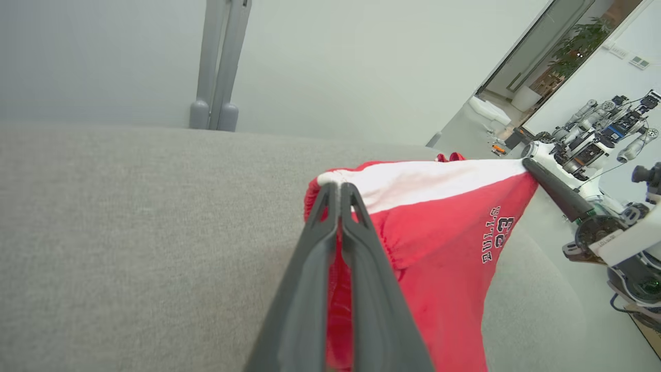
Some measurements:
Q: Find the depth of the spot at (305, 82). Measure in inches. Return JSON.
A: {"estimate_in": 26.6}
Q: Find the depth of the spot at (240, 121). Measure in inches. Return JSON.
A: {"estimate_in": 27.1}
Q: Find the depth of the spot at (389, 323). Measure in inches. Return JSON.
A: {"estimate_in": 2.1}
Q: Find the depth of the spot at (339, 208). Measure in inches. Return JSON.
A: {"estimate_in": 3.5}
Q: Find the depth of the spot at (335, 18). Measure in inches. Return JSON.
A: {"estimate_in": 22.9}
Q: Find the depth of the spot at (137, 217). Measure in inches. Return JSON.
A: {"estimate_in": 8.7}
